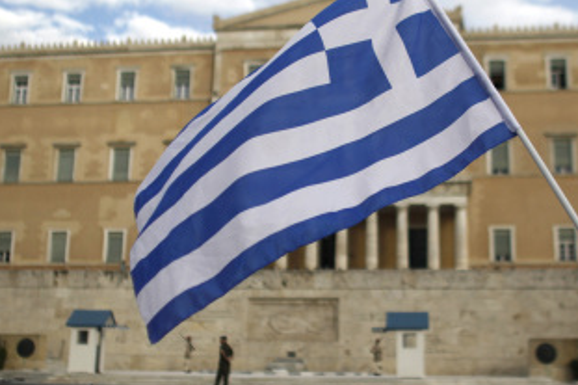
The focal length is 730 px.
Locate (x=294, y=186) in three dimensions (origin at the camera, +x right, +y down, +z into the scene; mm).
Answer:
(29, -26, 3403)

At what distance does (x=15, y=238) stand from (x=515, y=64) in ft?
84.5

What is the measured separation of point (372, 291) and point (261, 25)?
57.1ft

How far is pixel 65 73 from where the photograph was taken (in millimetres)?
38700

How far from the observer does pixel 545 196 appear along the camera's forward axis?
32146 millimetres

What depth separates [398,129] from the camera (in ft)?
11.3

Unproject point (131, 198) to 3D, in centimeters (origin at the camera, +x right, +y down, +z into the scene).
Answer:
(-760, 26, 3612)

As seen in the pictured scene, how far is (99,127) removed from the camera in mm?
37619

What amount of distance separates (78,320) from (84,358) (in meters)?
1.18

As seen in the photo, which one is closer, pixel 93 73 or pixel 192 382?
pixel 192 382

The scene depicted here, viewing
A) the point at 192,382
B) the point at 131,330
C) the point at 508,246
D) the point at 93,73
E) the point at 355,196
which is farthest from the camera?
the point at 93,73

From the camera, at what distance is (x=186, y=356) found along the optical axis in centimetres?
2367

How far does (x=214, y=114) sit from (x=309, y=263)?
95.6 feet

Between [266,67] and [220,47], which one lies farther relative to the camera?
[220,47]

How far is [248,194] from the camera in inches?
135

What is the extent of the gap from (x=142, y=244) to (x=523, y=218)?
31.0 meters

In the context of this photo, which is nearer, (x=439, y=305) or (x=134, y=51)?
(x=439, y=305)

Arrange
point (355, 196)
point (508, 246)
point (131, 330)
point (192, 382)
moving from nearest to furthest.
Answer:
point (355, 196) < point (192, 382) < point (131, 330) < point (508, 246)

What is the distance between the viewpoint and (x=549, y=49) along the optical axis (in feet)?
112

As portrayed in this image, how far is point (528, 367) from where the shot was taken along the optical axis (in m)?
21.4

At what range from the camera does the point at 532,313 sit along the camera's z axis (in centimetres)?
2231

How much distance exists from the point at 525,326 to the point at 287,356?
764 centimetres

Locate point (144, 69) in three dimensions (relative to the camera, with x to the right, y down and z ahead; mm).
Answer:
(-7379, -6300, 38052)
